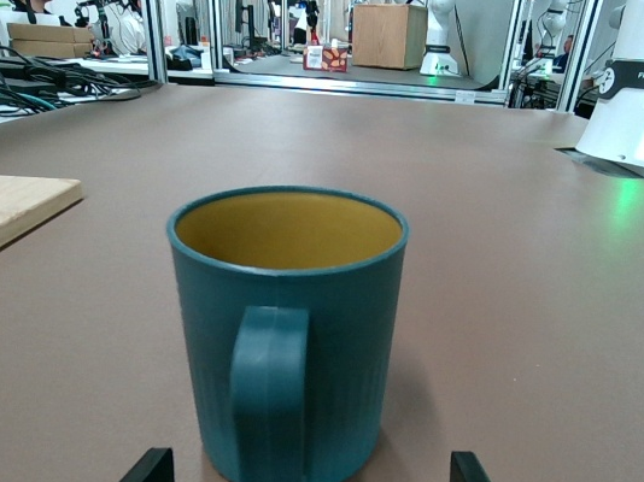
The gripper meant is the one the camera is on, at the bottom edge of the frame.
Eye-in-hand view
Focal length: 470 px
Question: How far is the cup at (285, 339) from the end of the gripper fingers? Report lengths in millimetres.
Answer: The Euclidean distance from the gripper fingertips to the cup at (285, 339) is 65 millimeters.

